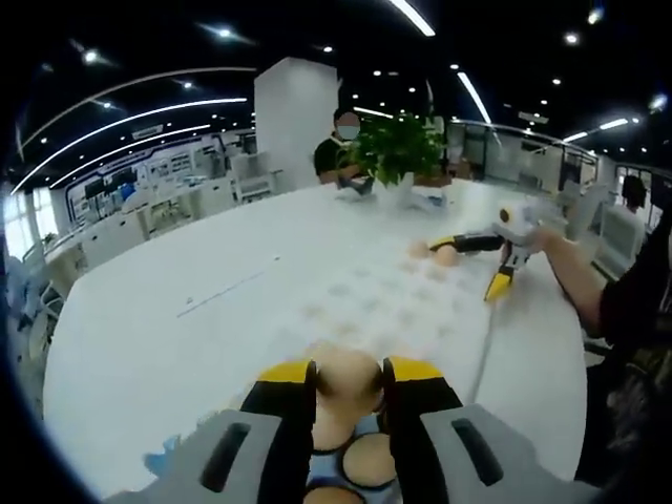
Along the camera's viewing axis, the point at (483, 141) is 4.26 meters out.
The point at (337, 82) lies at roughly 3.01 meters from the camera.
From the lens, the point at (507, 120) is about 3.54 meters away.
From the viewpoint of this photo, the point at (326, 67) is 2.73 meters away.
